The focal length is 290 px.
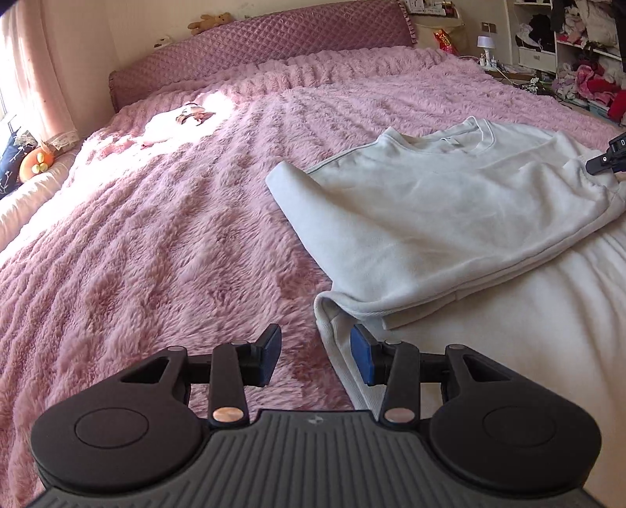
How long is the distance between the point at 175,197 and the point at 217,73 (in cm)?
148.7

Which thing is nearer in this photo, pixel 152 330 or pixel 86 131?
pixel 152 330

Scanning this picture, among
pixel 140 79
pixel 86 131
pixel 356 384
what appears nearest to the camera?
pixel 356 384

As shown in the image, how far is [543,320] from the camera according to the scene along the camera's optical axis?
14.2cm

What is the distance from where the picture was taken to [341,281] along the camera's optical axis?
17.8 cm

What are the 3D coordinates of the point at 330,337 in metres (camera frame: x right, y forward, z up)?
(0.010, 0.167, -0.044)

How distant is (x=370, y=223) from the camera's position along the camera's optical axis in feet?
0.669

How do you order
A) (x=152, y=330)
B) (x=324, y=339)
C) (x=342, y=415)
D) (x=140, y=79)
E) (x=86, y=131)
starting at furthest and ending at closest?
(x=140, y=79)
(x=86, y=131)
(x=152, y=330)
(x=324, y=339)
(x=342, y=415)

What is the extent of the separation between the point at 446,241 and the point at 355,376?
126 millimetres

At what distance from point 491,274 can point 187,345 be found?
20.8 centimetres

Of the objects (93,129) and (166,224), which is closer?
(166,224)

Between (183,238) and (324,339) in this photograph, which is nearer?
(324,339)

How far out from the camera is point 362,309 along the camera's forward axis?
0.511 feet

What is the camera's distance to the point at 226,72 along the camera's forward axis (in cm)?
140.1

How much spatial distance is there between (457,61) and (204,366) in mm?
1577

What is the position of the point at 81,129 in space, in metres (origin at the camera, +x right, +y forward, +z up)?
(-1.210, 1.039, 0.691)

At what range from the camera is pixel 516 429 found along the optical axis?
0.150ft

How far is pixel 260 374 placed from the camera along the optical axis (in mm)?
97

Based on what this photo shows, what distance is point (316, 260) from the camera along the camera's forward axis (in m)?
0.210

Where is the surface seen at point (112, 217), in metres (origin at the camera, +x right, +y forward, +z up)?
(-0.334, 0.399, 0.074)

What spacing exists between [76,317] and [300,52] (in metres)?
1.782

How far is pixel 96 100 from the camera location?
3.880 feet

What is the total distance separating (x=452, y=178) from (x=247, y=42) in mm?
1729
